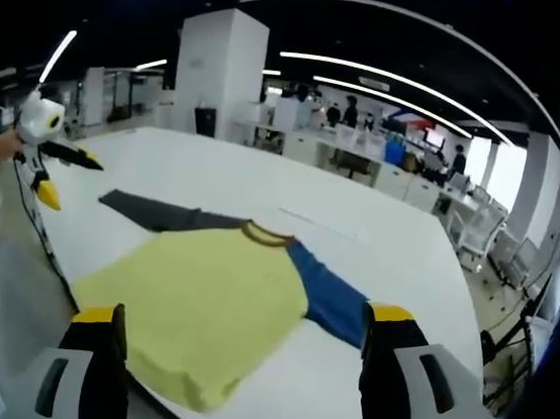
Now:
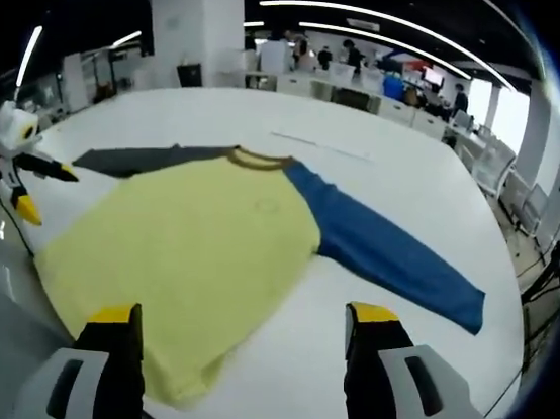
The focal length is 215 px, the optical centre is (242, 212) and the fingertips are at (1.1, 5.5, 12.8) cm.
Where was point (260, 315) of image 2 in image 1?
[262, 355]
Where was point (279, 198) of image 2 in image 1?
[280, 271]
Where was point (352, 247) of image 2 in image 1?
[332, 315]
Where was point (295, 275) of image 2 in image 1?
[287, 330]
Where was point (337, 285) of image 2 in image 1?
[318, 342]
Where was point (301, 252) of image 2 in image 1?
[292, 315]
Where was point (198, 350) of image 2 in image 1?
[220, 374]
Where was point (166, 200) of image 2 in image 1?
[192, 262]
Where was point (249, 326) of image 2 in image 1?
[253, 360]
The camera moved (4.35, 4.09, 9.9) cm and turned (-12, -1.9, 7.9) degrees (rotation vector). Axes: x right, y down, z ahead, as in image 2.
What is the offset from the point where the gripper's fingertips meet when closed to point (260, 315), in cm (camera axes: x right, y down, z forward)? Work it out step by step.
Same point in image 1: (262, 355)
Lens distortion: too large to triangulate
Estimated depth ≈ 18.2 cm
Right of the camera ≈ 1.7 cm
Down from the camera ≈ 9.5 cm
Offset = (right, down, depth) - fingertips = (1.7, 9.5, 18.2) - (1.1, 5.5, 12.8) = (0.6, 4.0, 5.4) cm
Between the fingers? no
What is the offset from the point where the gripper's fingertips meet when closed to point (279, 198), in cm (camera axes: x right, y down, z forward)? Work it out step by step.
Same point in image 1: (280, 271)
Lens distortion: too large to triangulate
Estimated depth ≈ 31.8 cm
Right of the camera = (x - centre x) * depth / focal length = (279 - 242) * 31.8 / 215 = 5.5 cm
Down from the camera = (y - centre y) * depth / focal length = (198 - 212) * 31.8 / 215 = -2.1 cm
Offset = (right, down, depth) - fingertips = (5.5, -2.1, 31.8) - (1.1, 5.5, 12.8) = (4.4, -7.6, 19.0) cm
Between the fingers? no
